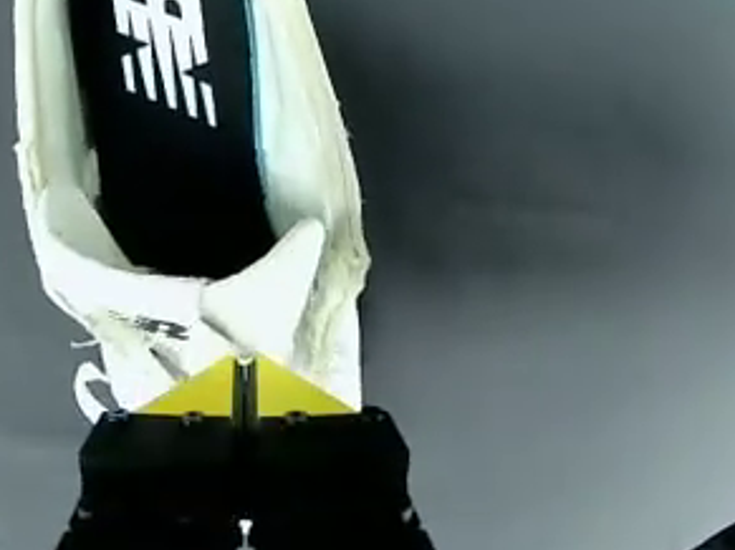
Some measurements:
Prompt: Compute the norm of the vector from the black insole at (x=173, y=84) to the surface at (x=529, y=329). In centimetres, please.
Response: 22.1 centimeters

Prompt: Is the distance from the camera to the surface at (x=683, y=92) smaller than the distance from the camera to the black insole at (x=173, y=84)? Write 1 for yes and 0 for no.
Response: 0

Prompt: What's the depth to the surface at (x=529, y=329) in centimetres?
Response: 28.5 centimeters

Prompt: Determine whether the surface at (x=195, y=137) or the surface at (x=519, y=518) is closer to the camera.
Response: The surface at (x=195, y=137)

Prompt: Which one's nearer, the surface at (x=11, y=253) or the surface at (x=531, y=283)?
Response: The surface at (x=11, y=253)

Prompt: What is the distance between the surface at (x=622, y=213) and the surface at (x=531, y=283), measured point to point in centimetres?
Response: 6.8 centimeters

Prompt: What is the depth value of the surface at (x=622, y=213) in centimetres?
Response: 27.5 centimeters

